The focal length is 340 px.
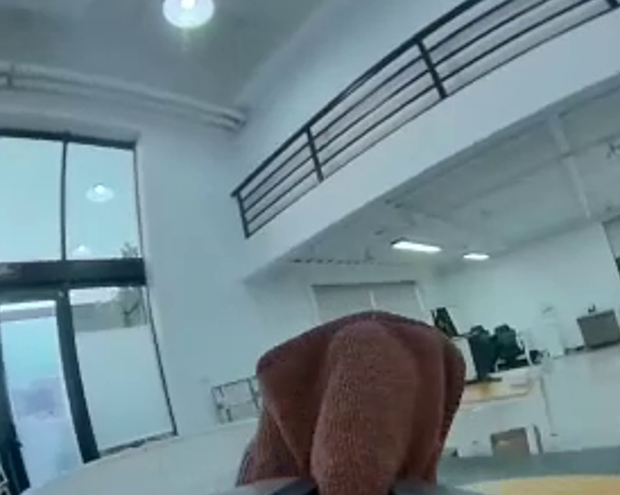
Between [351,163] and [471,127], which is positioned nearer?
[471,127]

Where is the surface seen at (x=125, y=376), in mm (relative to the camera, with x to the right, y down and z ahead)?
(-1986, 1279, 3268)

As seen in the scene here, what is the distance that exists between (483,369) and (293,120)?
11.136ft

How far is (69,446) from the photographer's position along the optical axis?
2.641m

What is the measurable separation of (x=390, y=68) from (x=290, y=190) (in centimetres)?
164.4

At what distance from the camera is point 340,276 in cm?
528.5

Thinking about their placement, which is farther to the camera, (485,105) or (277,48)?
(277,48)

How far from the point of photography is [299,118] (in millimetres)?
3933

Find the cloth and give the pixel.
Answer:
[351, 469]

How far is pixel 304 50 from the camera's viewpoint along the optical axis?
403.0cm

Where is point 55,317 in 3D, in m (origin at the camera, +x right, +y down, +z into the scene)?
(-2.650, 0.611, 3.131)

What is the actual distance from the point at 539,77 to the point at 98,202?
4.500 meters

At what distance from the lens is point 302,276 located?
4889 mm

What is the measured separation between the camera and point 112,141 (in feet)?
14.052

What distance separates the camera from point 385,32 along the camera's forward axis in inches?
123.27

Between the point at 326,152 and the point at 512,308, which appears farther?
the point at 512,308

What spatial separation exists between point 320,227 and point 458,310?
4.165 m

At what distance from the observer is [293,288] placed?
15.500 feet
